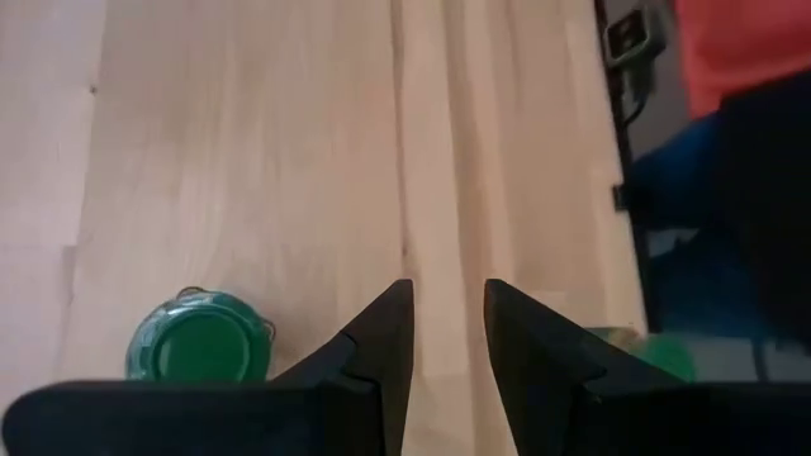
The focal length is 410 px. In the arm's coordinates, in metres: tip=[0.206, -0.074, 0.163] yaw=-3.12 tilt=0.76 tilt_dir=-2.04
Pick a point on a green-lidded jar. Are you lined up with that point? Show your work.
Green-lidded jar: pixel (200, 341)
Going straight down, the gripper lands at: (315, 338)
Offset right in the picture ≈ -0.060 m
Offset up in the picture ≈ -0.008 m
Picture right, in the arm's axes = (cos(yaw), sin(yaw)) = (cos(-3.12), sin(-3.12)) = (-1.000, -0.022)
Picture up, in the arm's axes = (-sin(yaw), cos(yaw)) = (0.022, -1.000)
Move = offset right * picture right + offset up * picture up = -0.060 * (-1.000, -0.022) + (-0.008) * (0.022, -1.000) = (0.060, 0.009) m
Goal = tip + move = (0.206, -0.074) + (0.060, 0.009) = (0.266, -0.065) m
Length of the move = sqrt(0.060^2 + 0.009^2) = 0.061 m
Lined up (within 0.02 m)? 0.061 >= 0.02, so no
